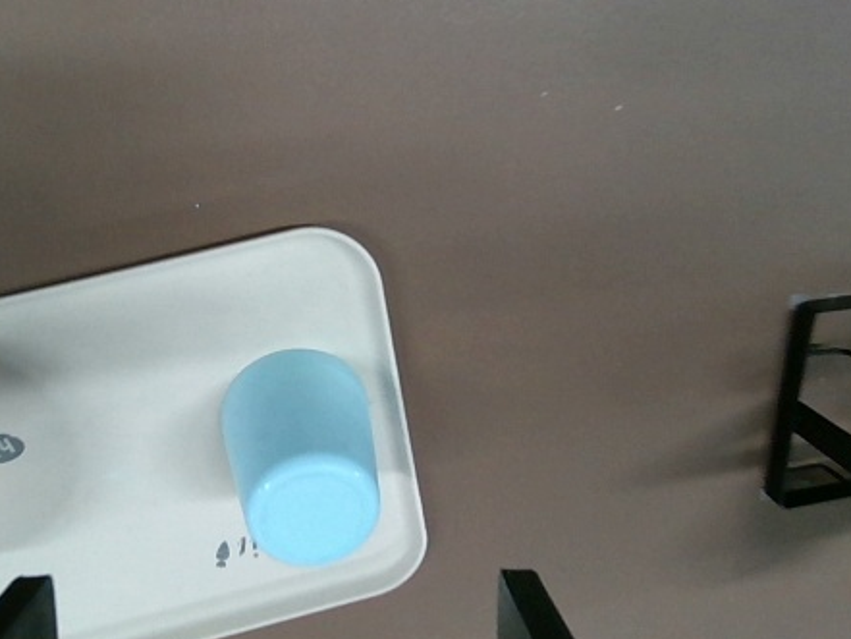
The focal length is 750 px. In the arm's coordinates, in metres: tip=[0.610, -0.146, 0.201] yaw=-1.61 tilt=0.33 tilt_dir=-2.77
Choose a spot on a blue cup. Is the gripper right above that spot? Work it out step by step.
Blue cup: pixel (298, 431)
Spot straight below the gripper: (245, 271)
Gap right in the image ≈ 0.017 m
Gap up in the image ≈ -0.050 m
Image right, in the arm's axes = (cos(yaw), sin(yaw)) = (cos(-1.61), sin(-1.61)) = (-0.039, -0.999)
Image up, in the arm's axes = (-sin(yaw), cos(yaw)) = (0.999, -0.039)
Move = gap right · image right + gap up · image up = 0.017 · (-0.039, -0.999) + (-0.050) · (0.999, -0.039) = (-0.051, -0.015) m
Target = tip + move = (0.610, -0.146) + (-0.051, -0.015) = (0.559, -0.161) m
Length of the move = √((-0.051)² + (-0.015)²) = 0.053 m
Lined up (within 0.02 m)? 0.053 ≥ 0.02, so no
